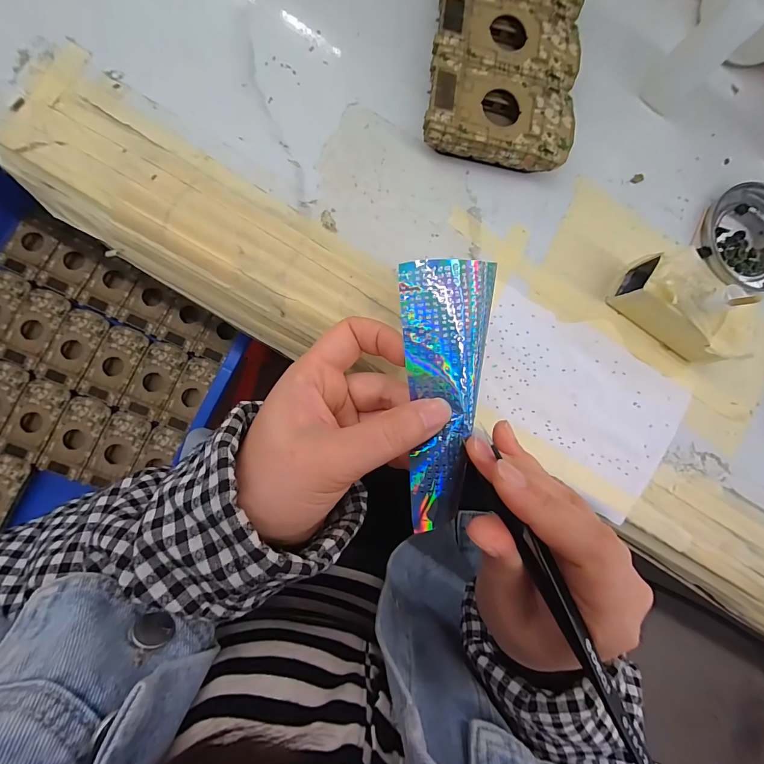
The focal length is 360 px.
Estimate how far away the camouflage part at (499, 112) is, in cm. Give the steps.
Opposite edges: (428, 103), (573, 136)
Physical size ≈ 9.6 cm
Apparent size = sqrt((573 - 428)^2 + (136 - 103)^2) = 149 px
Distance from the camera = focal length * physical size / apparent size = 360 * 9.6 / 149 = 23.2 cm
